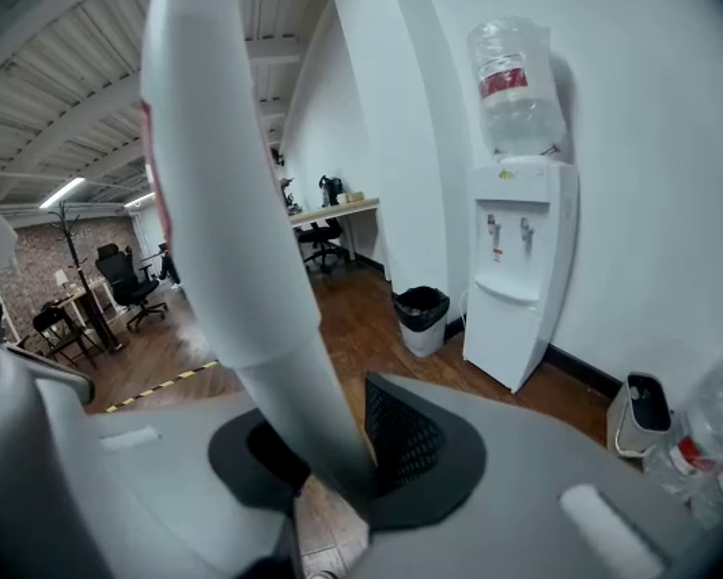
Q: depth from camera for point <317, 260>
Options: 159.9 cm | 293.8 cm | 87.0 cm | 47.4 cm
A: 293.8 cm
Q: Give the depth of point <426, 140> relative to the camera.
Options: 70.9 cm | 45.2 cm | 18.4 cm | 28.9 cm
A: 70.9 cm
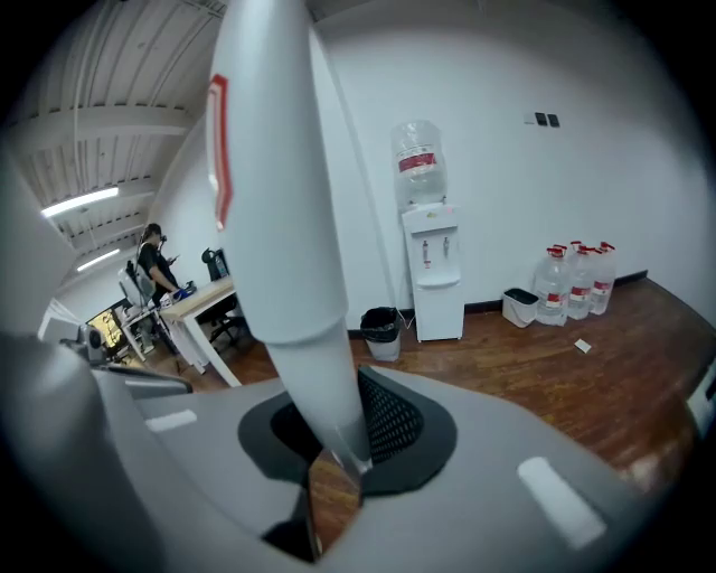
Q: depth from camera for point <384, 256>
Options: 197.1 cm | 107.3 cm | 58.5 cm
A: 107.3 cm
Q: Give the depth of point <473, 268> relative to the camera.
Options: 105.2 cm | 48.9 cm | 71.7 cm
A: 105.2 cm
